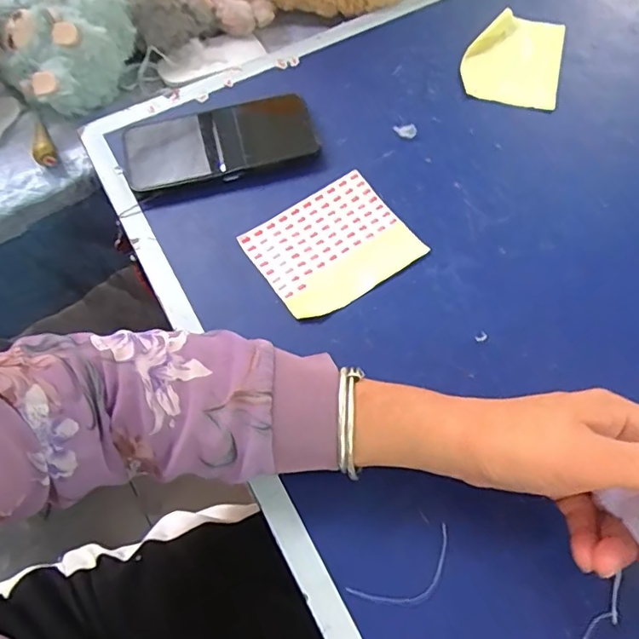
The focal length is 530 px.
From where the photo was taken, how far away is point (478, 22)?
0.53 metres

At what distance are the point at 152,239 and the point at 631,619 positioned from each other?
1.372ft

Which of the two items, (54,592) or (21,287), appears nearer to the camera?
(54,592)

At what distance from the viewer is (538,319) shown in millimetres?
402

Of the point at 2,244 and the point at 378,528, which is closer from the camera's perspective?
the point at 378,528

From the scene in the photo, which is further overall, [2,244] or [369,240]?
[2,244]

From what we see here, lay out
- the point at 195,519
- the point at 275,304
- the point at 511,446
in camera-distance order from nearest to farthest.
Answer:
the point at 511,446
the point at 275,304
the point at 195,519

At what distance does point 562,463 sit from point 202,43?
526 mm

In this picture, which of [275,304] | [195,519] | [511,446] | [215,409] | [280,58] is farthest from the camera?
[280,58]

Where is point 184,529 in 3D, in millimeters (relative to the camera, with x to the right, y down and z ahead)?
(-115, 179, 452)

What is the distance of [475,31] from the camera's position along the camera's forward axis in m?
0.53

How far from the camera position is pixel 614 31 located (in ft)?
1.76

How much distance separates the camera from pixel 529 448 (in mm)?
268

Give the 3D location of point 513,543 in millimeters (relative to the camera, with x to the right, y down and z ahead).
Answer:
(122, 141, 335)

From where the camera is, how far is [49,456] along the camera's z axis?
0.921ft

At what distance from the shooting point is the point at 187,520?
17.96 inches

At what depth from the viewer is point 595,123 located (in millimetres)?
490

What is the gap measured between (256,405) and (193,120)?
0.30 metres

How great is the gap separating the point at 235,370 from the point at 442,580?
7.06 inches

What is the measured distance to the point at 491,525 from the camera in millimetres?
339

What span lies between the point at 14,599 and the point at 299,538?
0.25 meters

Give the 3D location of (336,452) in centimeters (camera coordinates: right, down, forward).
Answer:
(1.0, 7.8, 31.2)

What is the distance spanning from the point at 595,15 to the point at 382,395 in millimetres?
497
